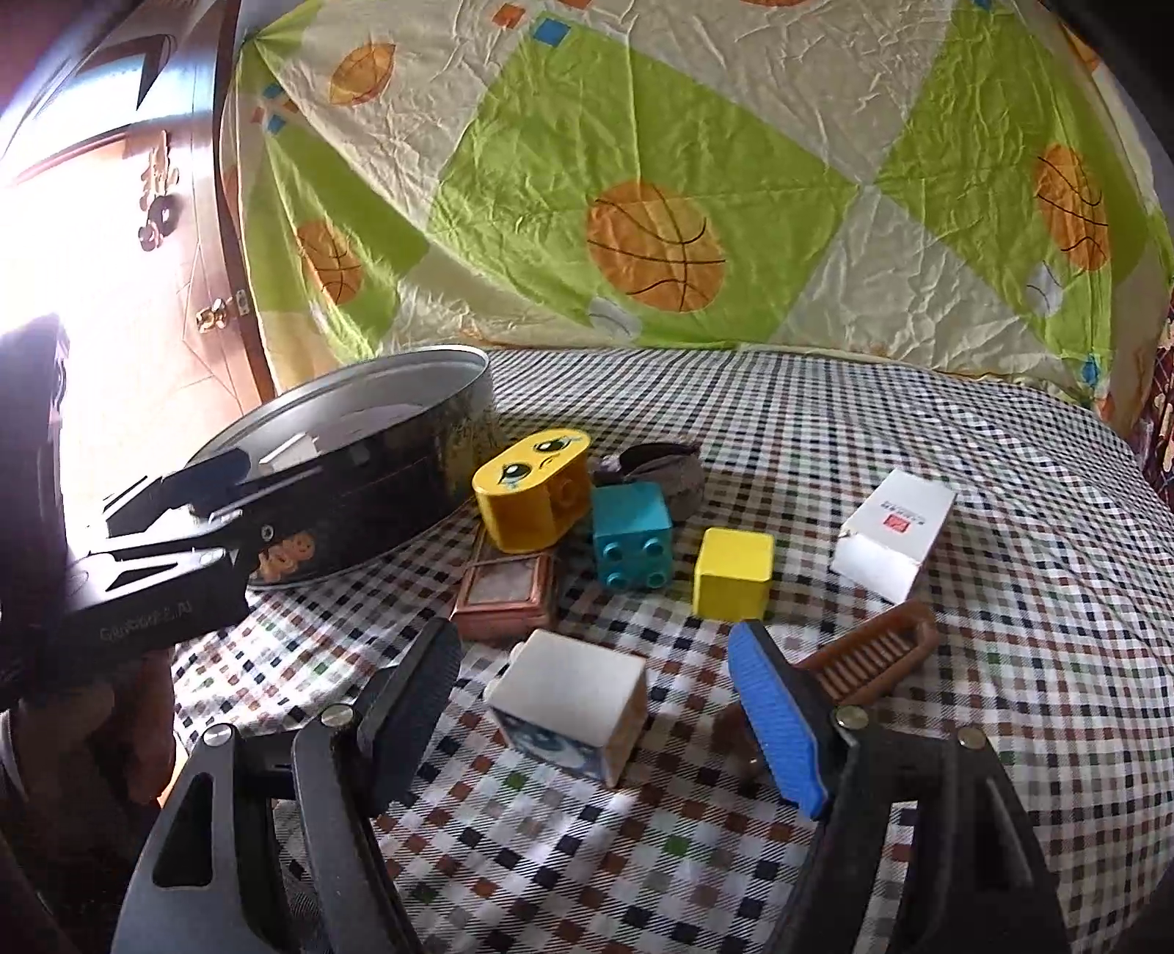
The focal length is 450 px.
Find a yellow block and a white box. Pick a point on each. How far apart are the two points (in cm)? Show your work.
Yellow block: at (735, 561), depth ~ 16.4 cm
White box: at (886, 541), depth ~ 15.8 cm
Offset in the image plane ~ 6.8 cm
Depth offset = 16.4 - 15.8 = 0.6 cm
Distance = sqrt(offset in the image plane**2 + depth offset**2) = sqrt(6.8**2 + 0.6**2) = 6.8 cm
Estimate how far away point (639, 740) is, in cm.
13.1
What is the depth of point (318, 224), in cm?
51.6
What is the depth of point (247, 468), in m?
0.185
